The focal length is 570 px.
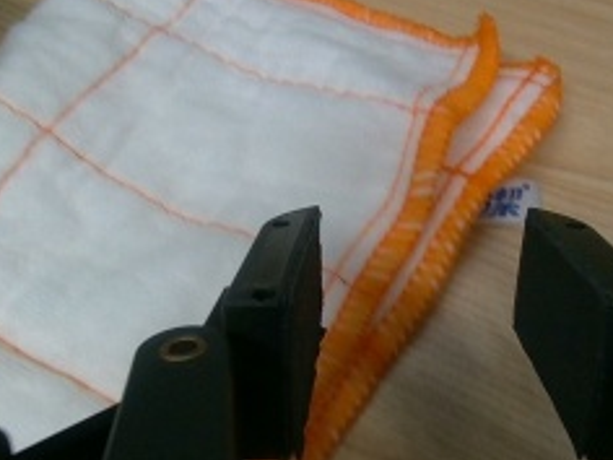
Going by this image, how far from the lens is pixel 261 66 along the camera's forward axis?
169mm

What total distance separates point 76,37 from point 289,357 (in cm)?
14.2

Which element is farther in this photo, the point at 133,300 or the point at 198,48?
the point at 198,48

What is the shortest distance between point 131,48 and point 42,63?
0.98 inches

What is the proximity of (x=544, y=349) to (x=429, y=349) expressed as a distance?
0.141 ft

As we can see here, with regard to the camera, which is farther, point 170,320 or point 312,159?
point 312,159

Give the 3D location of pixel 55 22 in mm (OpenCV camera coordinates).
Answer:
(-75, -63, 179)

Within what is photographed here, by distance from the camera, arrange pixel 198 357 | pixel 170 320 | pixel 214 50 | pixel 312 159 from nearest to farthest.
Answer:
pixel 198 357 → pixel 170 320 → pixel 312 159 → pixel 214 50

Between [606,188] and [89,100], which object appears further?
[89,100]

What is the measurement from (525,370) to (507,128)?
6.1cm

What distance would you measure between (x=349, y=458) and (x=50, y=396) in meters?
0.062

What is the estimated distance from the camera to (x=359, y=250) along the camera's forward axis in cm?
13.4

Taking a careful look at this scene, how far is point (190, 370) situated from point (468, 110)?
0.106 metres

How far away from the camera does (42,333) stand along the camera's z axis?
13.4 cm

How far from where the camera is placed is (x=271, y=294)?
0.076m

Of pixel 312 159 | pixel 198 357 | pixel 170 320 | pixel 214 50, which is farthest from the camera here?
pixel 214 50

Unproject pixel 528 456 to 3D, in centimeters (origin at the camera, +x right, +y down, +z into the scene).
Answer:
(4.4, 4.5, 10.7)

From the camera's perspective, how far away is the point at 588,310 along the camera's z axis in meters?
0.068

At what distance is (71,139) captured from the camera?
0.160 meters

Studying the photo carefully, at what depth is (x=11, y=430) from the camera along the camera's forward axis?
0.109 metres

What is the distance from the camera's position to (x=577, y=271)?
7.3 cm

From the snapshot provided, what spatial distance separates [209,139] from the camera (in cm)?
15.8

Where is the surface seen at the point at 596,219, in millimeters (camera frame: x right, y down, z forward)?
(70, -3, 129)
